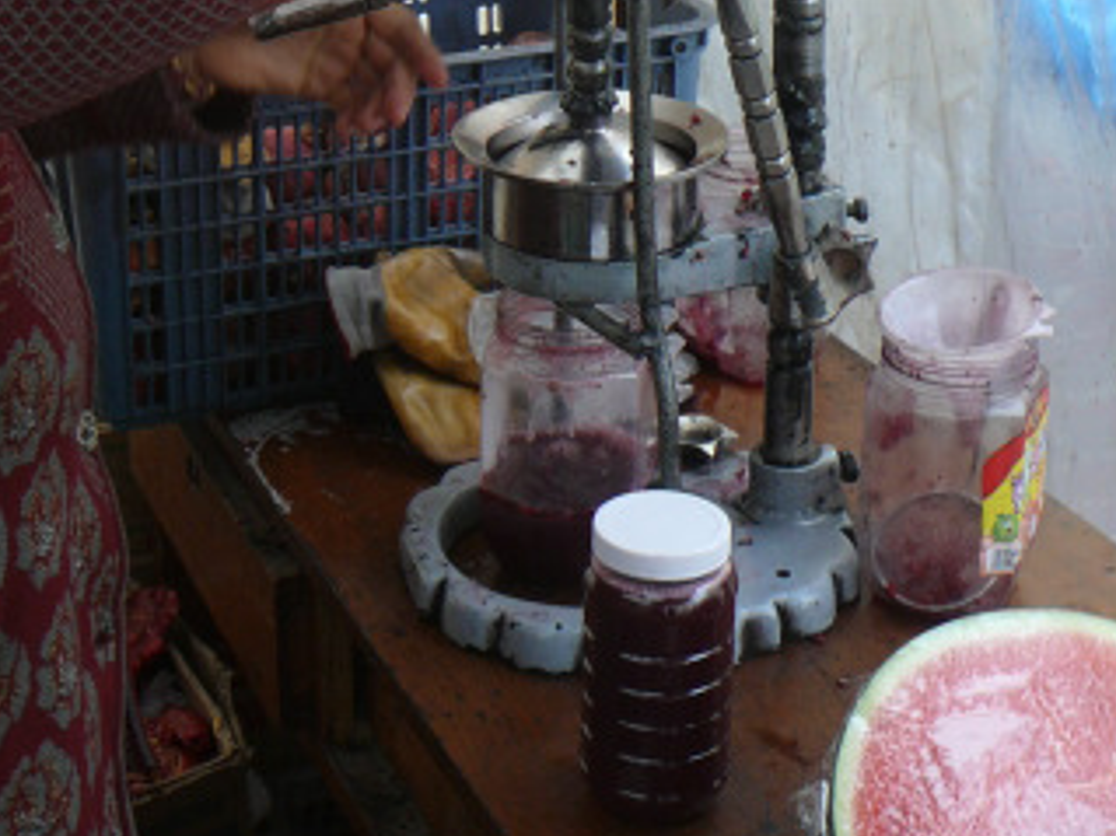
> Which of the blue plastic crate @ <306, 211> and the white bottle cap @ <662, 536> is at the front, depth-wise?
the white bottle cap
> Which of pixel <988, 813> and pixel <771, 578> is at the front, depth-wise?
pixel <988, 813>
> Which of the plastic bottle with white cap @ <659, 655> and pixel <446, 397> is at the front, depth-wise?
the plastic bottle with white cap @ <659, 655>
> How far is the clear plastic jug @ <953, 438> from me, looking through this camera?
1.48 metres
